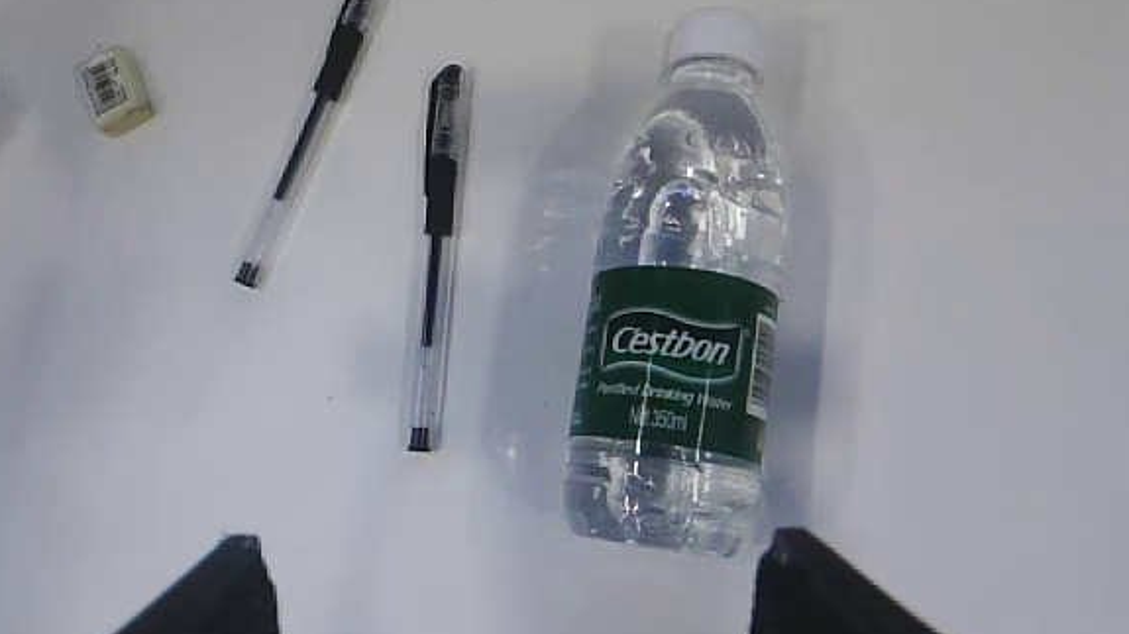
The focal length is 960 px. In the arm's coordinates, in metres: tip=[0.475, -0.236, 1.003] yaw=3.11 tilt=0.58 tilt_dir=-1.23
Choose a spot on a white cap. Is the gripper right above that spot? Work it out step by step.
White cap: pixel (715, 32)
Going straight down, the gripper lands at: (626, 509)
Error right in the image ~ 0.029 m
Error up in the image ~ 0.153 m
Image right, in the arm's axes = (cos(yaw), sin(yaw)) = (cos(3.11), sin(3.11)) = (-1.000, 0.032)
Image up, in the arm's axes = (-sin(yaw), cos(yaw)) = (-0.032, -1.000)
Move = error right * image right + error up * image up = 0.029 * (-1.000, 0.032) + 0.153 * (-0.032, -1.000) = (-0.034, -0.152) m
Target = tip + move = (0.475, -0.236) + (-0.034, -0.152) = (0.441, -0.388) m
Length of the move = sqrt((-0.034)**2 + (-0.152)**2) = 0.156 m
Lined up (within 0.02 m)? 0.156 >= 0.02, so no
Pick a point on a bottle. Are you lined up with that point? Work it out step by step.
Bottle: pixel (666, 424)
Going straight down, the gripper lands at: (626, 509)
Error right in the image ~ 0.012 m
Error up in the image ~ 0.024 m
Image right, in the arm's axes = (cos(yaw), sin(yaw)) = (cos(3.11), sin(3.11)) = (-1.000, 0.032)
Image up, in the arm's axes = (-sin(yaw), cos(yaw)) = (-0.032, -1.000)
Move = error right * image right + error up * image up = 0.012 * (-1.000, 0.032) + 0.024 * (-0.032, -1.000) = (-0.013, -0.024) m
Target = tip + move = (0.475, -0.236) + (-0.013, -0.024) = (0.462, -0.260) m
Length of the move = sqrt((-0.013)**2 + (-0.024)**2) = 0.027 m
Lined up (within 0.02 m)? 0.027 >= 0.02, so no
